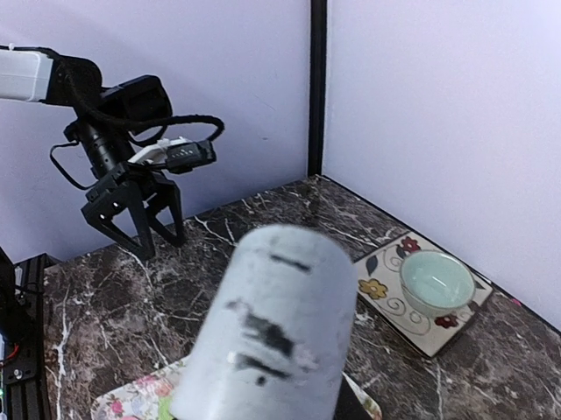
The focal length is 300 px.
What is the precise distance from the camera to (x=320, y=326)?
6.2cm

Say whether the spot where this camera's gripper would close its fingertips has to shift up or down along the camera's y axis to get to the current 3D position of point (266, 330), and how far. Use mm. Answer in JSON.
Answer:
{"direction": "up", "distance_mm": 27}

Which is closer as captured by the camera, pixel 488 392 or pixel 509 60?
pixel 488 392

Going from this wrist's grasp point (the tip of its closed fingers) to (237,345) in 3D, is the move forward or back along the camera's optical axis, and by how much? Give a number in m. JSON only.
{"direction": "back", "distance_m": 0.037}

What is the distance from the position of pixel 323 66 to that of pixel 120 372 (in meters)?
0.75

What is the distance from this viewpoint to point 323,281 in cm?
6.9

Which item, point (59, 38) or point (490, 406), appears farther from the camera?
point (59, 38)

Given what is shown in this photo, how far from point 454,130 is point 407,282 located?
288 mm

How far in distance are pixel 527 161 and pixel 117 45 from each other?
2.390ft

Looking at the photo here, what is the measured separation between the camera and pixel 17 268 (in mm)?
470

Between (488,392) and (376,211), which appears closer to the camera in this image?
(488,392)

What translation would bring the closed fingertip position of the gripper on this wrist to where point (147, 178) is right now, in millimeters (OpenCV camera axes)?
(-146, -89, 235)

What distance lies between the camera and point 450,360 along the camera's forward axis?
332mm

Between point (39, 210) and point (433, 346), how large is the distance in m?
0.73

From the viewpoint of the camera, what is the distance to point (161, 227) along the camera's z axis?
39.1cm

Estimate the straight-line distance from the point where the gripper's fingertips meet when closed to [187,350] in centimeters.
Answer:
32.9

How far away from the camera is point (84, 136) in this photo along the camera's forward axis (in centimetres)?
30.9

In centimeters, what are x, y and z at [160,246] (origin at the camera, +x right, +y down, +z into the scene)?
(-21.6, 6.8, 55.3)

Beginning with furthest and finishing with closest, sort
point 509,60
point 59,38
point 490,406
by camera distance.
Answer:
point 59,38 → point 509,60 → point 490,406

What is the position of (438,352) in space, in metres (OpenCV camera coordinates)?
(0.222, 0.189, 0.329)

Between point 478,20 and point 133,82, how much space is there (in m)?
0.53

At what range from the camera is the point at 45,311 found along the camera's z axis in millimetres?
397

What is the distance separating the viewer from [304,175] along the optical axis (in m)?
0.85

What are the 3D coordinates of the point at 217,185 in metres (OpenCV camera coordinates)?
(-0.130, -0.062, 0.704)

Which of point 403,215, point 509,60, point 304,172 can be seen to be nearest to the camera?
point 509,60

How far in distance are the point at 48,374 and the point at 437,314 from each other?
0.56m

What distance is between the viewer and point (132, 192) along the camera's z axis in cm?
26.9
